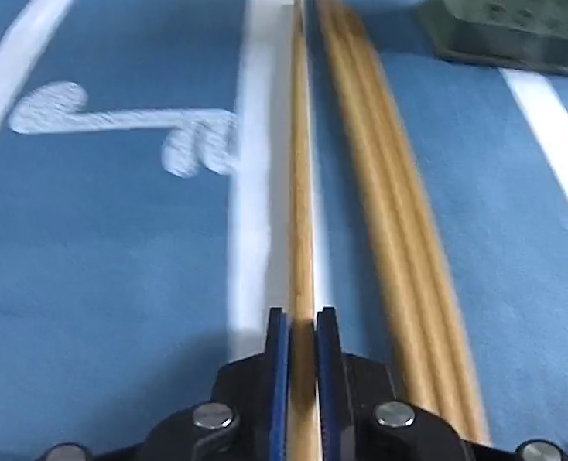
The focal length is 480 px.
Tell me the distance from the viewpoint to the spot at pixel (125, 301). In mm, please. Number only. 138
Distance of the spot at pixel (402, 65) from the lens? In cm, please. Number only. 22
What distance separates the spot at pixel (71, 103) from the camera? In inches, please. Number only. 7
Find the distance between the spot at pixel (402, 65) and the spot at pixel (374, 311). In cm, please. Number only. 13
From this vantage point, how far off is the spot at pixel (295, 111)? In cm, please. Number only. 19
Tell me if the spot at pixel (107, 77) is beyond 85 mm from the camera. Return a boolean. true
